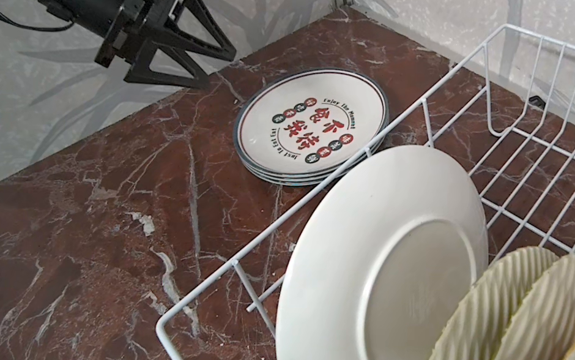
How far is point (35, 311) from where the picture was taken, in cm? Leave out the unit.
51.0
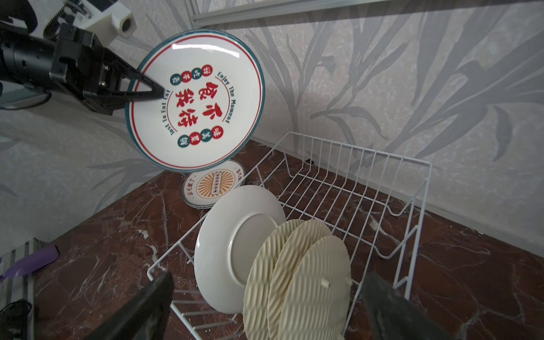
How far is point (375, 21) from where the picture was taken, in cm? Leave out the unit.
36.5
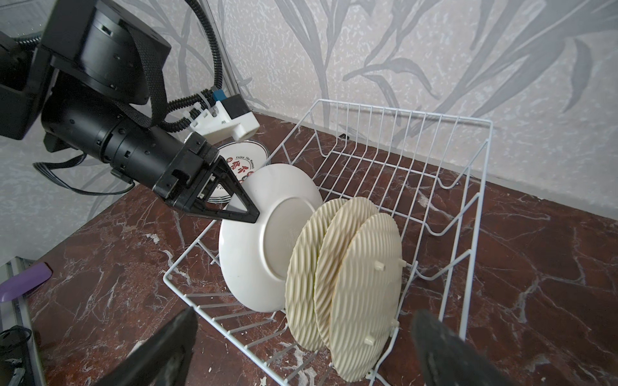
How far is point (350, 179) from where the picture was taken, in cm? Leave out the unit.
48.8
